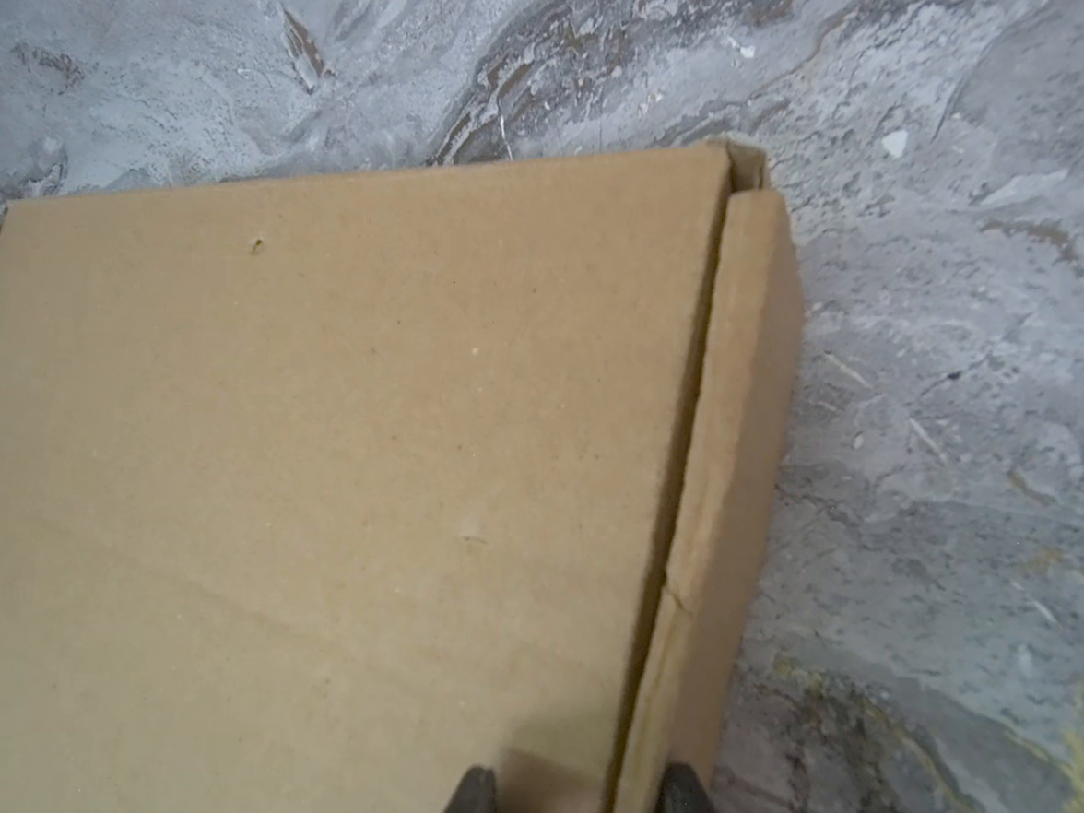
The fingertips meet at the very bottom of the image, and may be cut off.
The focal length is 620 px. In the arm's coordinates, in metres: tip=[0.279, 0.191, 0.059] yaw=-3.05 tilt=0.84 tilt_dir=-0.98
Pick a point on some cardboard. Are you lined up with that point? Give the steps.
Cardboard: pixel (339, 494)
Where the gripper would land, going straight down: (569, 798)
Offset right in the picture ≈ -0.047 m
Offset up in the picture ≈ 0.046 m
Picture right, in the arm's axes = (cos(yaw), sin(yaw)) = (cos(-3.05), sin(-3.05)) = (-0.996, -0.091)
Picture up, in the arm's axes = (-sin(yaw), cos(yaw)) = (0.091, -0.996)
Move = offset right × picture right + offset up × picture up = -0.047 × (-0.996, -0.091) + 0.046 × (0.091, -0.996) = (0.051, -0.042) m
Target = tip + move = (0.279, 0.191) + (0.051, -0.042) = (0.330, 0.149) m
Distance to move = √(0.051² + (-0.042)²) = 0.066 m
Lined up (within 0.02 m)? 0.066 ≥ 0.02, so no
